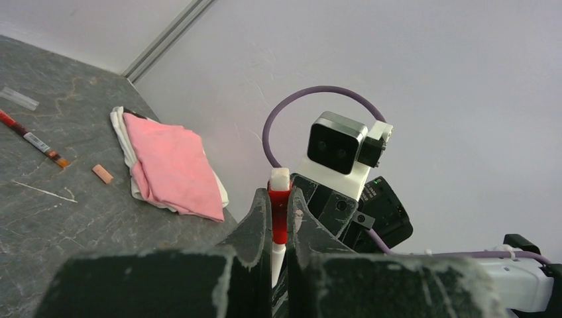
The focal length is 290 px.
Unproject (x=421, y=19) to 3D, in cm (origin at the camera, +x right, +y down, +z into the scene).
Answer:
(30.2, -31.1, 62.9)

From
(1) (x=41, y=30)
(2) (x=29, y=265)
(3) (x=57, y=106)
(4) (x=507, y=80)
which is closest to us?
(2) (x=29, y=265)

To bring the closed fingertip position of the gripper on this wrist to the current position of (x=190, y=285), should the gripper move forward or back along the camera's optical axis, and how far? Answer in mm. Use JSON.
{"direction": "back", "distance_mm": 118}

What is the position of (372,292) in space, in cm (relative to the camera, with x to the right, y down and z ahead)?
(0.9, 1.4, 3.1)

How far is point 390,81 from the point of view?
2.127 ft

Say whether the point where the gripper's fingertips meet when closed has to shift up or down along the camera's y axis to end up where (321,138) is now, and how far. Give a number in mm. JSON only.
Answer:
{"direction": "up", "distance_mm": 36}

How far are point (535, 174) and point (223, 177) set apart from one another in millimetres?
699

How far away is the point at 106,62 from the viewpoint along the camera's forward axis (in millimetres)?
689

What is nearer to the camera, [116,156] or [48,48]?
[116,156]

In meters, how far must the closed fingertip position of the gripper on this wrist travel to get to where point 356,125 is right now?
0.113

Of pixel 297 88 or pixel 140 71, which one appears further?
pixel 140 71

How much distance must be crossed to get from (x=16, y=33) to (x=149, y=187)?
1.210 feet

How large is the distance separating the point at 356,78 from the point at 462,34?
0.777 feet

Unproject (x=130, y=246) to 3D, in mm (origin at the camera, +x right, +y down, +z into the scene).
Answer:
(-213, 119, 391)

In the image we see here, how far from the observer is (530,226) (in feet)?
1.977

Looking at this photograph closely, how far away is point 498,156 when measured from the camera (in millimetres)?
608

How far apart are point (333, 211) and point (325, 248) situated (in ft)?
0.457

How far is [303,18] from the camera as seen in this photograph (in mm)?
685

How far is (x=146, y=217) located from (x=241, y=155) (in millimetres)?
316

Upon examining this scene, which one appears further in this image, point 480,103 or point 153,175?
point 480,103

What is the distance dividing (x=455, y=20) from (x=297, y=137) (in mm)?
428

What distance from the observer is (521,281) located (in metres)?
0.314

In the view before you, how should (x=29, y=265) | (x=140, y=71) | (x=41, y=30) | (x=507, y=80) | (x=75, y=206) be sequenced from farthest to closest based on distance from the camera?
(x=140, y=71) → (x=507, y=80) → (x=41, y=30) → (x=75, y=206) → (x=29, y=265)

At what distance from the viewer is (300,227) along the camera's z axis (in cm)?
9.3

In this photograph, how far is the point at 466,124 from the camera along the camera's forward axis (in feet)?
2.027

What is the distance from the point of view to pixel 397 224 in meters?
0.292

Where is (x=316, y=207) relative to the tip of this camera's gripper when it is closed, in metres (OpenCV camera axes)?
(0.026, 0.018, 0.072)
